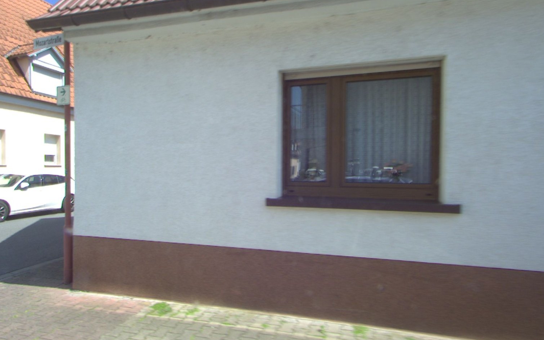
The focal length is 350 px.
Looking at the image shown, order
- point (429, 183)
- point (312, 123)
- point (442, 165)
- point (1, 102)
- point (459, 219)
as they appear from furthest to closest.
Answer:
1. point (1, 102)
2. point (312, 123)
3. point (429, 183)
4. point (442, 165)
5. point (459, 219)

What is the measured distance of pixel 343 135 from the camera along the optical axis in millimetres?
3774

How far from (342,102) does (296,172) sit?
957mm

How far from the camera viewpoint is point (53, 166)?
14708 mm

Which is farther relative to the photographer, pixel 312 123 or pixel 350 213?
pixel 312 123

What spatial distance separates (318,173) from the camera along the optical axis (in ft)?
13.1

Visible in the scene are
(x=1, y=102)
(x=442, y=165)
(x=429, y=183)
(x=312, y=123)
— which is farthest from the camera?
(x=1, y=102)

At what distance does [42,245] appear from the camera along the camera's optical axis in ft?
22.5

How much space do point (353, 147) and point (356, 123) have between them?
0.26 m

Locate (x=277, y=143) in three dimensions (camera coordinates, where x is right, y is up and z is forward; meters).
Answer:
(0.06, 0.27, 3.73)

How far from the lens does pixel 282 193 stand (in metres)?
3.85

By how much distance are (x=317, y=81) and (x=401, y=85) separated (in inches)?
35.6

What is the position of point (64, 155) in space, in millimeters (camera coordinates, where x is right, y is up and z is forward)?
(-9297, 634, 15290)

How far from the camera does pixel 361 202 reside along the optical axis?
143 inches

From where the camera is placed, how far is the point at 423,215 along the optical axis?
3.37 metres

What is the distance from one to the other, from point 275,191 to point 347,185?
74 centimetres

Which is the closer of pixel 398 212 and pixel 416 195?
pixel 398 212

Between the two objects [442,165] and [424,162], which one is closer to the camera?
[442,165]

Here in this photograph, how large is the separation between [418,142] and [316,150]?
108cm

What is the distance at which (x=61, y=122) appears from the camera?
49.7 feet

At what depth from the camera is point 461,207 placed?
3.22 metres

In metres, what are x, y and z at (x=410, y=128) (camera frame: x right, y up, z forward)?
(1.49, 0.43, 3.92)

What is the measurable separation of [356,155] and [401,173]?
1.66 ft
